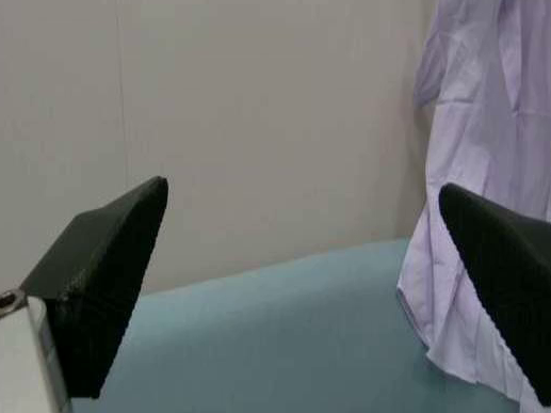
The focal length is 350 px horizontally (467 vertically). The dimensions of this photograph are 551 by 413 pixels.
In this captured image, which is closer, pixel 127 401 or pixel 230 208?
pixel 127 401

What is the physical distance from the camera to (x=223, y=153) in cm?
68.2

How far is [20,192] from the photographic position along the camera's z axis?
0.56 metres

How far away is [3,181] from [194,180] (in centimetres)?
30.7

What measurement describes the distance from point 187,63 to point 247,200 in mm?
230

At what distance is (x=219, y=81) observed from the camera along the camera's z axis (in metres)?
0.66

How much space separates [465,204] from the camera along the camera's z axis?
0.11m

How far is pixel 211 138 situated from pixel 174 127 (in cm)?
7.1

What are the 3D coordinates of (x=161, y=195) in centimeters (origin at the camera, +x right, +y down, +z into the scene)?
(-3.9, -0.3, 11.7)

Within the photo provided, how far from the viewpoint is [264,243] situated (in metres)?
0.73

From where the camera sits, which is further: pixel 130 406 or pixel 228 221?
pixel 228 221

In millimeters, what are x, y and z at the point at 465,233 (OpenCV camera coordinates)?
(62, 7, 113)

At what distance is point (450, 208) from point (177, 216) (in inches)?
23.25

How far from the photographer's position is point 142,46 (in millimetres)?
610

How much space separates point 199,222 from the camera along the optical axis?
2.205ft

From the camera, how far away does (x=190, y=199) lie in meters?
0.66
